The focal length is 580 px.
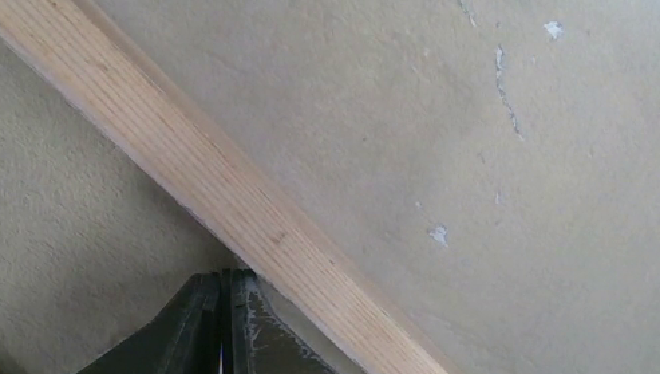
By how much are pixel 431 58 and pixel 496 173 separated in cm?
4.2

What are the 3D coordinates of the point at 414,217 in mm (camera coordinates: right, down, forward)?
(24, 9, 172)

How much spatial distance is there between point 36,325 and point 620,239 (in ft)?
0.617

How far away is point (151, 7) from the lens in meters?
0.130

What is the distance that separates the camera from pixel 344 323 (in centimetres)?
15.7

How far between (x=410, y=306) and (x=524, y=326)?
46 mm

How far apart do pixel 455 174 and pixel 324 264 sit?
0.050 meters

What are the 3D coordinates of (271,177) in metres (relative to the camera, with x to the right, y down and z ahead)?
(-0.016, -0.002, 0.150)

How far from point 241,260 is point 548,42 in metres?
0.113

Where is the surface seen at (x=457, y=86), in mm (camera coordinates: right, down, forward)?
(36, -29, 170)

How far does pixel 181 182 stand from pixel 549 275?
0.131 metres

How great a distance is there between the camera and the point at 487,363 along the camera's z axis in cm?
19.5

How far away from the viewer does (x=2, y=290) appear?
0.126 metres

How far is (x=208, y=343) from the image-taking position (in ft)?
0.363

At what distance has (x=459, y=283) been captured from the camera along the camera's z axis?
0.604 feet

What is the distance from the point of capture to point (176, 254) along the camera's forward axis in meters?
0.143

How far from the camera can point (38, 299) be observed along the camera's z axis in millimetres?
130

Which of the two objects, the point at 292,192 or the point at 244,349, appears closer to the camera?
the point at 244,349

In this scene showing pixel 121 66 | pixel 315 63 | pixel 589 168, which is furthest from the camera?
pixel 589 168

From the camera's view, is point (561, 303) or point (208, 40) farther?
point (561, 303)

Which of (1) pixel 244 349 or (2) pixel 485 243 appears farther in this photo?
(2) pixel 485 243

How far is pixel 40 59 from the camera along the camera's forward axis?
111 mm

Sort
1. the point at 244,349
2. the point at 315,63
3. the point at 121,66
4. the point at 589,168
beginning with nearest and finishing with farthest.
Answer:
the point at 244,349 → the point at 121,66 → the point at 315,63 → the point at 589,168
